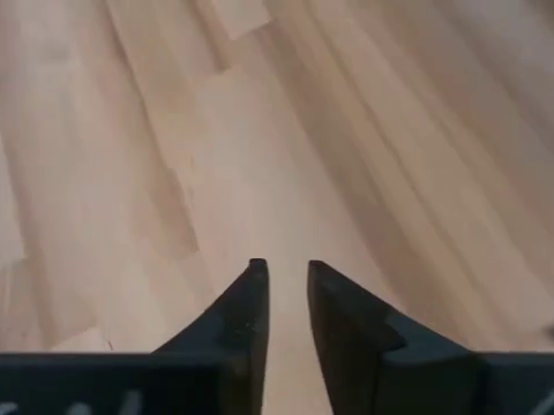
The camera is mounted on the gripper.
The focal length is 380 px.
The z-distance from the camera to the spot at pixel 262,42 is 32.6 centimetres.
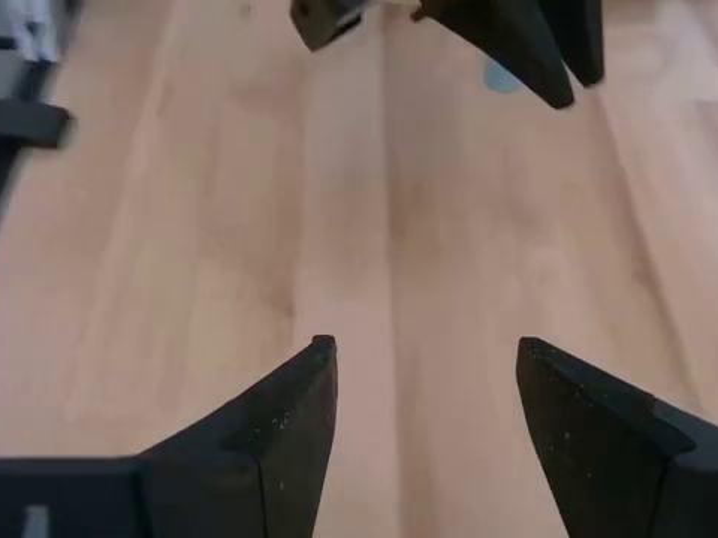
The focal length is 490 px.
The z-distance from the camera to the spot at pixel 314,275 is 23.7 centimetres.
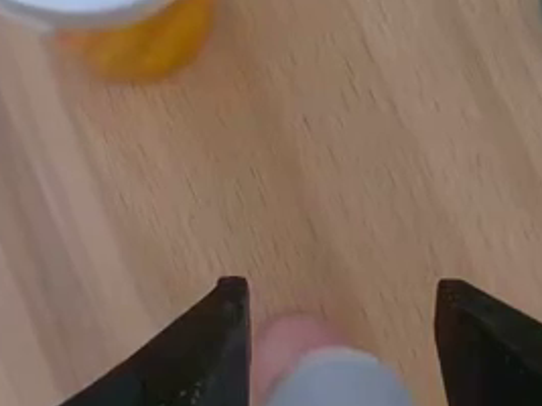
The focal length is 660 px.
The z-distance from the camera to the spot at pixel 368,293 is 16.2 centimetres.
